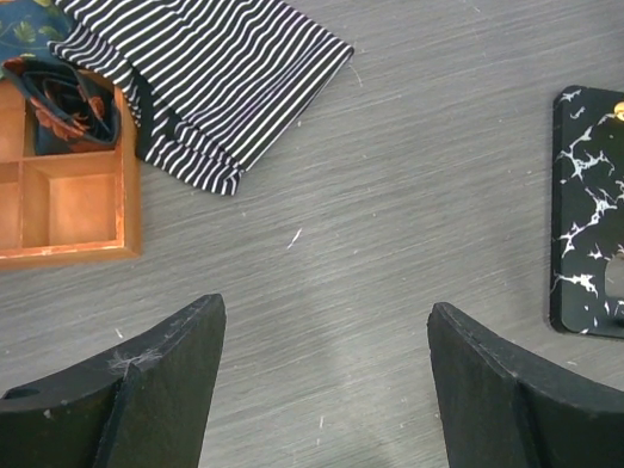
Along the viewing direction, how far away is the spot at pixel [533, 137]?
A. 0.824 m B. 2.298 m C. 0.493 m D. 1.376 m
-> C
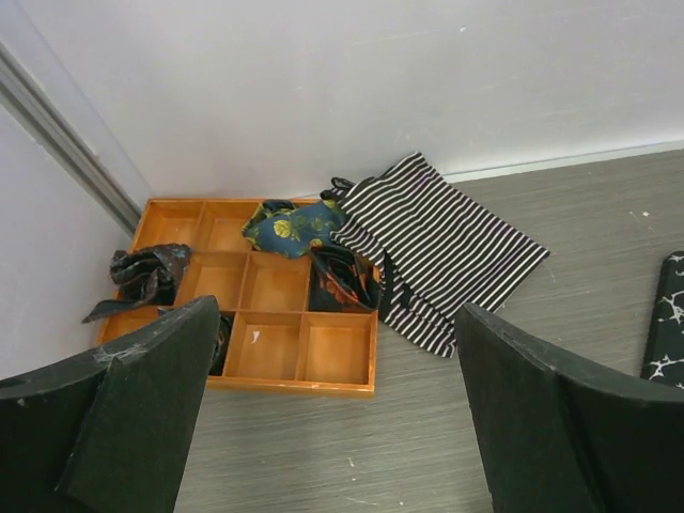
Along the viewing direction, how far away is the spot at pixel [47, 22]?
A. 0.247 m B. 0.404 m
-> B
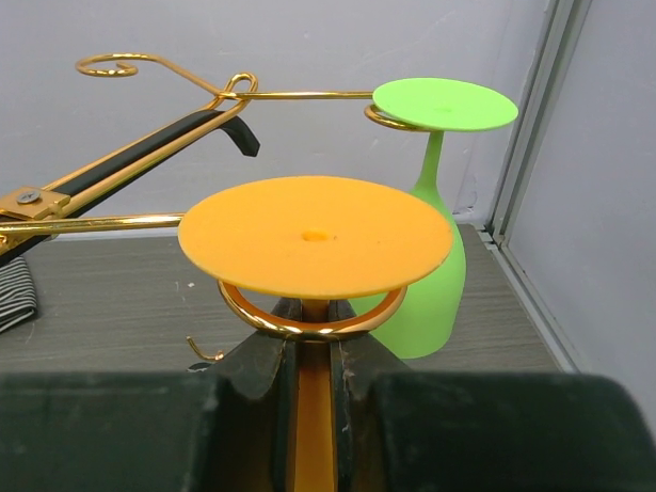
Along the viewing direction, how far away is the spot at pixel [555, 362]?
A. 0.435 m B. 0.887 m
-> A
